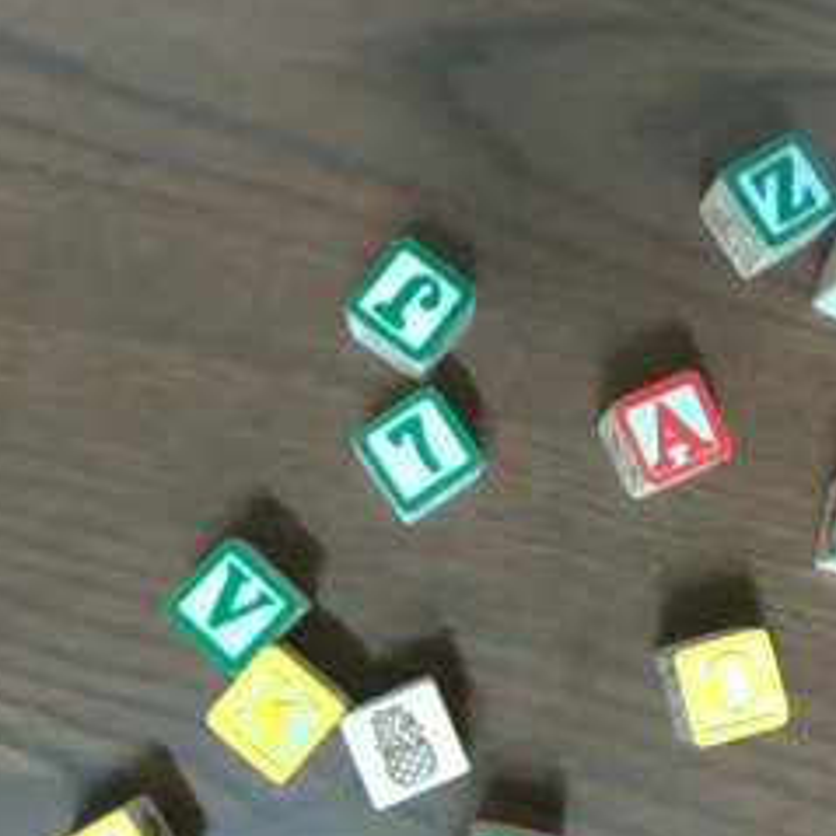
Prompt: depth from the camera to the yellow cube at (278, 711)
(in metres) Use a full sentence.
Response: Along the camera's viewing axis, the yellow cube at (278, 711) is 0.336 metres out.

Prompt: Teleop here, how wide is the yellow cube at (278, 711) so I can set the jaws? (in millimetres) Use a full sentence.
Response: Measured across, the yellow cube at (278, 711) comes to 30 millimetres.

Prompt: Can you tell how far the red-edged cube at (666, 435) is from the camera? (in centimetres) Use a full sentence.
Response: Seen from the camera, the red-edged cube at (666, 435) lies at a depth of 34.8 centimetres.

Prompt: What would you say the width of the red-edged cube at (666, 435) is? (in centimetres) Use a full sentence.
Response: To grasp the red-edged cube at (666, 435), the gripper must open about 3.5 centimetres.

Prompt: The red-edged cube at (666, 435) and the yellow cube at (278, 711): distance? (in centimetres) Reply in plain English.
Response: Straight-line distance, the red-edged cube at (666, 435) to the yellow cube at (278, 711): 14.3 centimetres.

